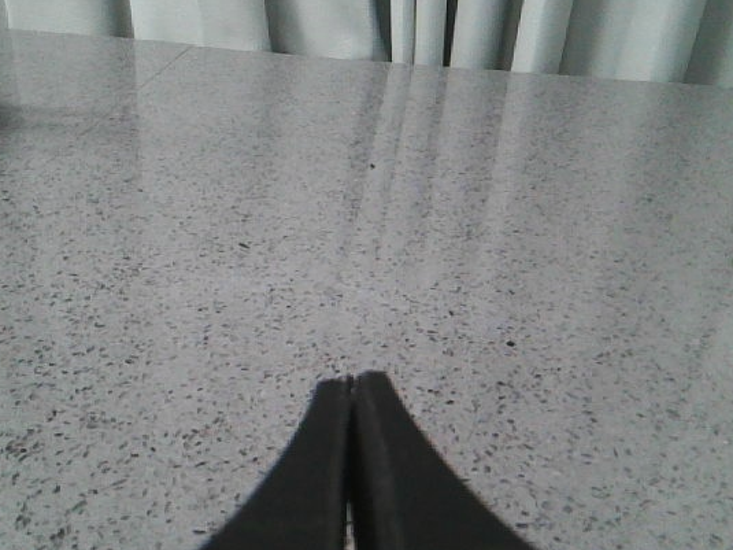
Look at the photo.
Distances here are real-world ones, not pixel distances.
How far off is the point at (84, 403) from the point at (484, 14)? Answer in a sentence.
That's roughly 516mm.

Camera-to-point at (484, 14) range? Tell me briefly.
About 603mm from the camera.

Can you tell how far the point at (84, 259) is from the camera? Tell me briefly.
288mm, roughly.

